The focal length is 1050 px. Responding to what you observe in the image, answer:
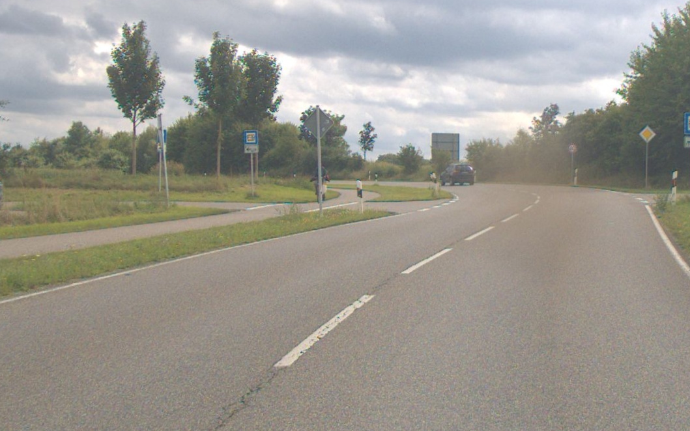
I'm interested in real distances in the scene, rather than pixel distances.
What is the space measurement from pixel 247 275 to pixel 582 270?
4.34 m

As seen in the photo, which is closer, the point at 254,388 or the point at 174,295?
the point at 254,388

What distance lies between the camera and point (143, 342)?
8.43m

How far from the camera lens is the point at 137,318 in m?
9.76

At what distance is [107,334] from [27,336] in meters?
0.66

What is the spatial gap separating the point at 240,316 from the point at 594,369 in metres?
3.56

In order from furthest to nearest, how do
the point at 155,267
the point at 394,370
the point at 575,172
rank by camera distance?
the point at 575,172 → the point at 155,267 → the point at 394,370

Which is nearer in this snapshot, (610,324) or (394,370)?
(394,370)

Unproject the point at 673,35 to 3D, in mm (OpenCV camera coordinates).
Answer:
(17604, -9201, 55095)

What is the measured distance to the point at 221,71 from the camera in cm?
4918

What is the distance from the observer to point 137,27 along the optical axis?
51.8m

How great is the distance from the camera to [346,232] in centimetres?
2191

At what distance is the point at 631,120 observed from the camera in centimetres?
6097

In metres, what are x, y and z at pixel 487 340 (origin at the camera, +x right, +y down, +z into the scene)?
(1.19, 0.99, 8.81)

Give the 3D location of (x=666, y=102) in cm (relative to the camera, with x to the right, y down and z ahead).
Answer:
(1727, -578, 5547)

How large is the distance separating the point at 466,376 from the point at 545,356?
3.44ft

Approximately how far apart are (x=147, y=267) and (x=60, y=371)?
7.00 m

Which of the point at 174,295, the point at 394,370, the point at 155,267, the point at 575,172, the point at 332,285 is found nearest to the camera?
the point at 394,370

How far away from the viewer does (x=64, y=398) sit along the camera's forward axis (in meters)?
6.53

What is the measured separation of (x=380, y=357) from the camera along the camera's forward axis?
7.84 m

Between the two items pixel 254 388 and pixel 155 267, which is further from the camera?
pixel 155 267

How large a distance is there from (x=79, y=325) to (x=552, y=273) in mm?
6374

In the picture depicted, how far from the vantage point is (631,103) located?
61812 mm
